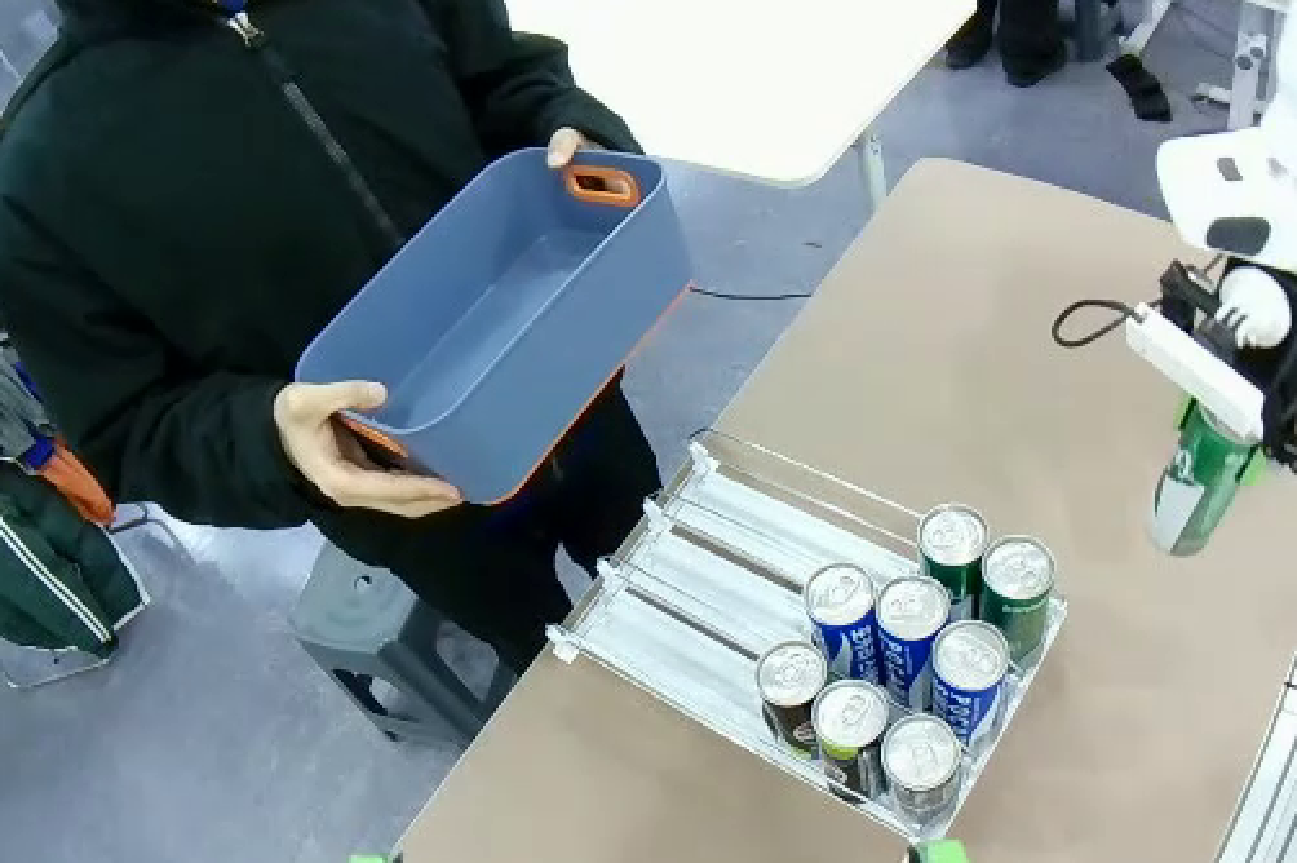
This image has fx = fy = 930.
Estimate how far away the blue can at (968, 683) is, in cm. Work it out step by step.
Actual size: about 4.5 cm
Opposite edges: (933, 683), (1001, 683)
Size in the image = 1001 - 933 = 68 px
Distance = focal length * actual size / size in the image = 930 * 4.5 / 68 = 61.5 cm
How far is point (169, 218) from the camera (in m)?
0.59
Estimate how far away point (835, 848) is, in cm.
69.1
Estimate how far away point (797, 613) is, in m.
0.80
